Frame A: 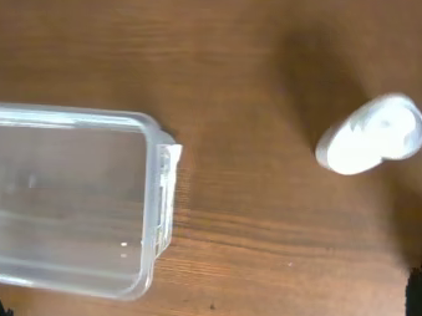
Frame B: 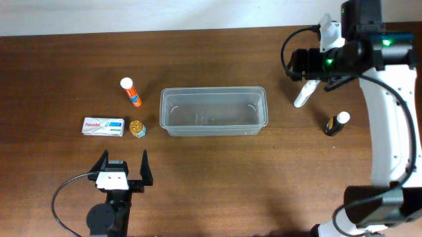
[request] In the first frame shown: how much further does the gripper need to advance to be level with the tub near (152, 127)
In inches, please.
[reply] Approximately 7.6 in.
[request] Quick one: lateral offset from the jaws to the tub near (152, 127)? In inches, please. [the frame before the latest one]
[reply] Left by 1.0 in.
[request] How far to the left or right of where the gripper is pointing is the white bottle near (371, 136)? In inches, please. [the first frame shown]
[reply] Right by 4.1 in.
